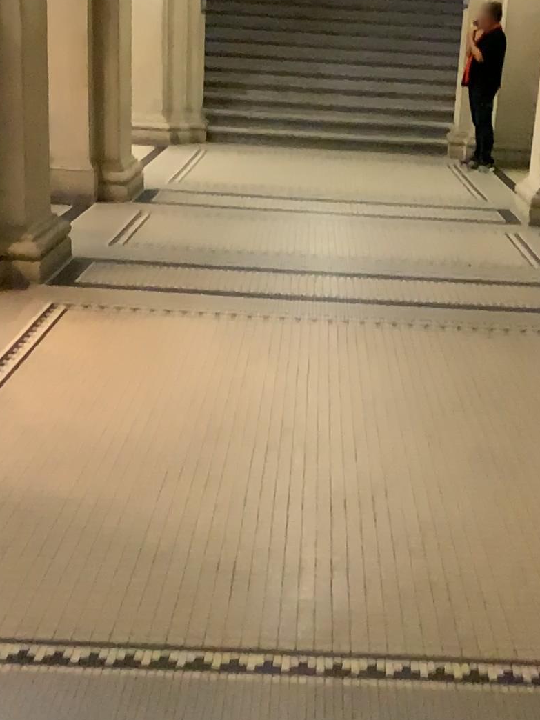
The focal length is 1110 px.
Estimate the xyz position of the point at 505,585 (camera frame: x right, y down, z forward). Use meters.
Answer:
(0.63, 0.60, 2.93)

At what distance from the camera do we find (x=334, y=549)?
3.11 metres

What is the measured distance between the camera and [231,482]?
11.5 ft

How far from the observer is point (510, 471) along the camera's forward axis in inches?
144

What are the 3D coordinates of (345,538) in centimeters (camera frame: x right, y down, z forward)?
(22, 51, 317)

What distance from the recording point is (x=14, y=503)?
130 inches

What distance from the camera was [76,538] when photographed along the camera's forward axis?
122 inches

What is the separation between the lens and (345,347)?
4.85m

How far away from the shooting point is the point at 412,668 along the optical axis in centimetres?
257

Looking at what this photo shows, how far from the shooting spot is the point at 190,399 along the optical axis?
165 inches

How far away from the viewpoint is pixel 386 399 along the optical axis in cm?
427

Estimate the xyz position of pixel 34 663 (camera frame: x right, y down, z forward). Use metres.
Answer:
(-0.52, 0.67, 2.54)
